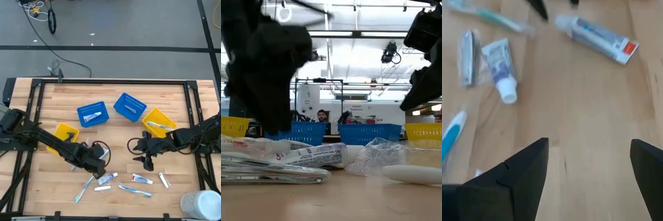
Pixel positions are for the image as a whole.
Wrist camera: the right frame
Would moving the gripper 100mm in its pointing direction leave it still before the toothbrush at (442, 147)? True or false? false
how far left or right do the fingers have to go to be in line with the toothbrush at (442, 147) 5.6in to the left to line up with the toothbrush at (442, 147).
